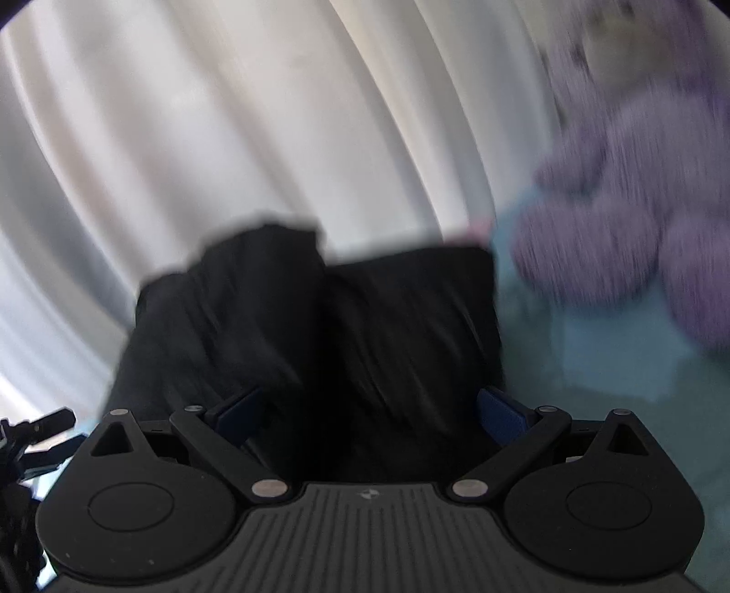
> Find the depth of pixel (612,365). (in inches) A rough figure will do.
The camera is 8 inches from pixel (612,365).
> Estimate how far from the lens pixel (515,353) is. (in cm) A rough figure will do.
26 centimeters.
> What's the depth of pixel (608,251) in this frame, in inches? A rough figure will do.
Maybe 9 inches.
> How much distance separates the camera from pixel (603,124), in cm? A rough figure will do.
The camera is 24 centimeters from pixel (603,124).
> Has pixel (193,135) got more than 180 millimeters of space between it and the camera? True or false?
true
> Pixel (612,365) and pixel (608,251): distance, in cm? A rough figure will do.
About 10 centimeters.
